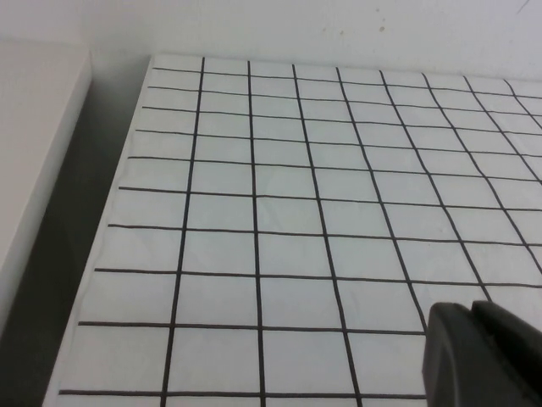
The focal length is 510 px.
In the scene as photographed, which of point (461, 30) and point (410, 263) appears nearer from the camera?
point (410, 263)

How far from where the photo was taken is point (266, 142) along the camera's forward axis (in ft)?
1.558

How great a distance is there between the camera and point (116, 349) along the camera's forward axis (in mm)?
290

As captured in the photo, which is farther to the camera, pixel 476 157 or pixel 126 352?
pixel 476 157

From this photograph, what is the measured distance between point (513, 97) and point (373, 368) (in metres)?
0.445

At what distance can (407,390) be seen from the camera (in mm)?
290

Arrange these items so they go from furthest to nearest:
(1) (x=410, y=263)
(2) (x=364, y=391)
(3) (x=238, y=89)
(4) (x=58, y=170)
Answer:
(3) (x=238, y=89)
(4) (x=58, y=170)
(1) (x=410, y=263)
(2) (x=364, y=391)

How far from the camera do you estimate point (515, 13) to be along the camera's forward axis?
0.590m

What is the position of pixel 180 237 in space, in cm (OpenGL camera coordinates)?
(-6.2, -2.0, -36.5)

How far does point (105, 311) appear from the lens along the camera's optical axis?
0.309 meters

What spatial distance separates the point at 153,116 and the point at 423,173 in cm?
25.7

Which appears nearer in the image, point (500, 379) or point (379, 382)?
point (500, 379)

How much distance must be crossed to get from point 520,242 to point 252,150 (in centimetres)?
23.3

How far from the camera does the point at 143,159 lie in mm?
435

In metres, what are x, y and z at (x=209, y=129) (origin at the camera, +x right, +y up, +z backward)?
(-0.055, 0.077, -0.483)

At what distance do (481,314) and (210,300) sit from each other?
23.8 centimetres

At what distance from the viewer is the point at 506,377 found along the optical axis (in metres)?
0.079

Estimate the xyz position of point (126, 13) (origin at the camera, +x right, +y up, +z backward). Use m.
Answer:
(-0.155, 0.215, -0.565)

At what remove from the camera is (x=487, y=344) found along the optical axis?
0.294ft

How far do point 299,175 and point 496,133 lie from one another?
23.6 cm

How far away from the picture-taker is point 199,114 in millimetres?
503

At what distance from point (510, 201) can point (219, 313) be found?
280 millimetres

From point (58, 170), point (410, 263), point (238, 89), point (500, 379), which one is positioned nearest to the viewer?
point (500, 379)
